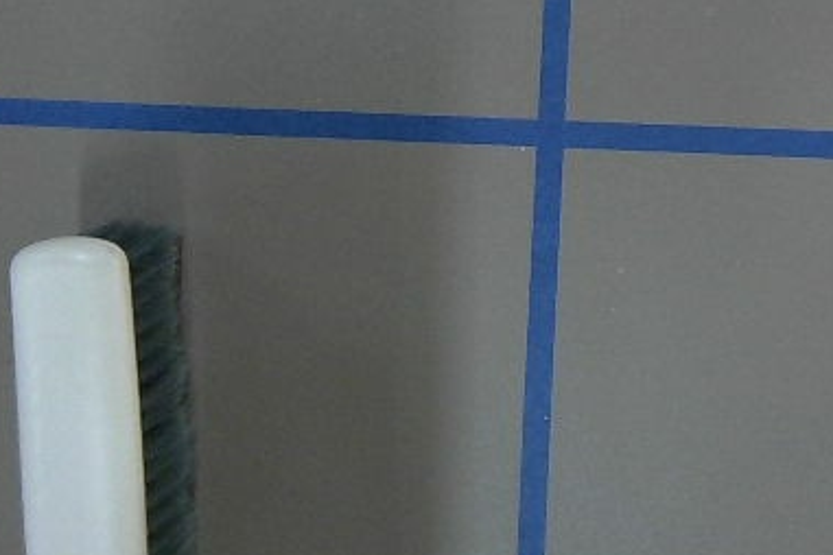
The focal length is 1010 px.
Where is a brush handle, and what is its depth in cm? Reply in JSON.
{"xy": [73, 302], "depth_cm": 31.7}
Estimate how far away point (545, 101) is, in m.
0.367
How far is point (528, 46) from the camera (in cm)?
36.7
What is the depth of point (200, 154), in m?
0.372
